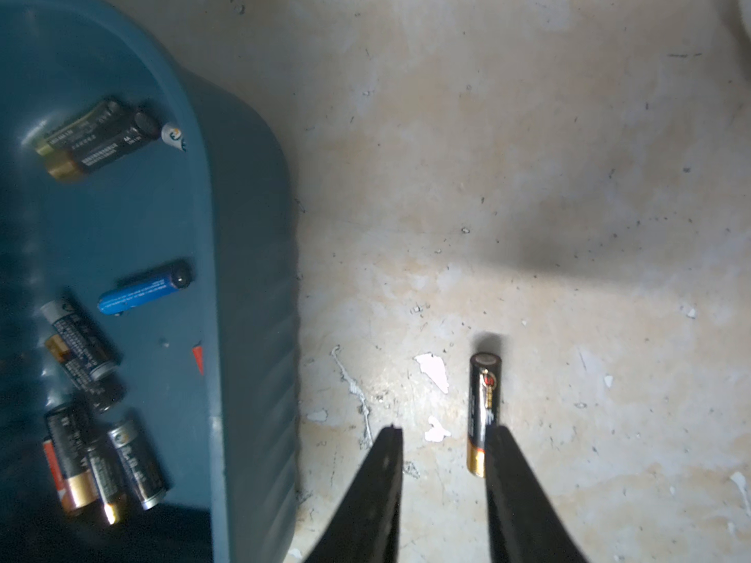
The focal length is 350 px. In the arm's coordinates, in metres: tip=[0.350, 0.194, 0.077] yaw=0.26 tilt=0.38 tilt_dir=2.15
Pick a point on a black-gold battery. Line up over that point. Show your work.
Black-gold battery: at (484, 362)
Spot straight below the gripper: (455, 355)
Gap right in the picture ~ 0.014 m
Gap up in the picture ~ 0.001 m
Picture right, in the arm's axes = (cos(yaw), sin(yaw)) = (cos(0.26), sin(0.26)) = (0.966, 0.257)
Picture up, in the arm's axes = (-sin(yaw), cos(yaw)) = (-0.257, 0.966)
Move = gap right * picture right + gap up * picture up = 0.014 * (0.966, 0.257) + 0.001 * (-0.257, 0.966) = (0.013, 0.005) m
Goal = tip + move = (0.350, 0.194) + (0.013, 0.005) = (0.363, 0.199) m
Length of the move = sqrt(0.013**2 + 0.005**2) = 0.014 m
Already lined up (within 0.02 m)? 0.014 < 0.02, so yes
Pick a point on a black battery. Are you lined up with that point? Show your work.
Black battery: at (137, 458)
Spot straight below the gripper: (455, 355)
Gap right in the picture ~ -0.156 m
Gap up in the picture ~ -0.055 m
Picture right, in the arm's axes = (cos(yaw), sin(yaw)) = (cos(0.26), sin(0.26)) = (0.966, 0.257)
Picture up, in the arm's axes = (-sin(yaw), cos(yaw)) = (-0.257, 0.966)
Move = gap right * picture right + gap up * picture up = -0.156 * (0.966, 0.257) + (-0.055) * (-0.257, 0.966) = (-0.137, -0.093) m
Goal = tip + move = (0.350, 0.194) + (-0.137, -0.093) = (0.213, 0.101) m
Length of the move = sqrt((-0.137)**2 + (-0.093)**2) = 0.166 m
Lined up (within 0.02 m)? 0.166 >= 0.02, so no
